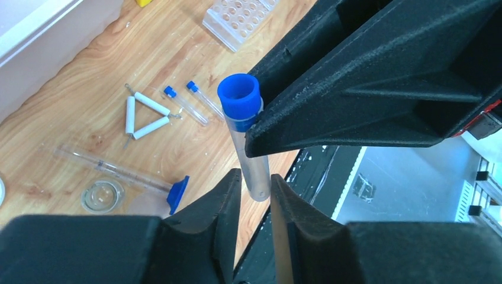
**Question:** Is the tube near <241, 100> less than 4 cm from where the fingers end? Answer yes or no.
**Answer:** No

